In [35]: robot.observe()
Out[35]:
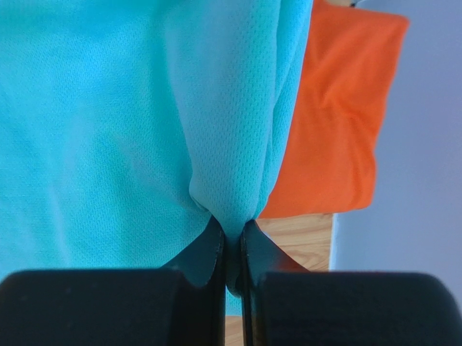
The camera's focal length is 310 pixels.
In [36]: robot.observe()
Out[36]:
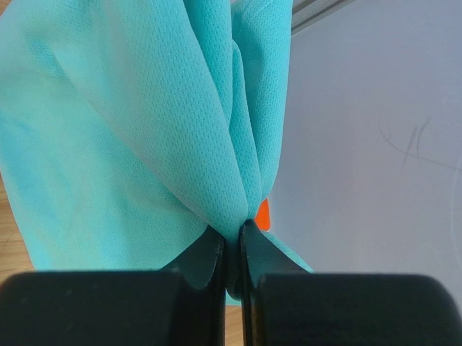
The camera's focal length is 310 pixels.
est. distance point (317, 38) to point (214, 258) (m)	0.383
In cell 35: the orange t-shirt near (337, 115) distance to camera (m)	0.278
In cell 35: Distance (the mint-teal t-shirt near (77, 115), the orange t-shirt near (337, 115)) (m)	0.212
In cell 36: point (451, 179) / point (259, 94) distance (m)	0.262
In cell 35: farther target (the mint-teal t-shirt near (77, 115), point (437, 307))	mint-teal t-shirt near (77, 115)
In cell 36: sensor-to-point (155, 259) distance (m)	0.156
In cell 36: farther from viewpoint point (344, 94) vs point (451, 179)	point (344, 94)
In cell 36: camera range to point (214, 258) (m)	0.082
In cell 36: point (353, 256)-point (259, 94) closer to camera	point (259, 94)
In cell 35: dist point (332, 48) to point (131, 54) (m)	0.174
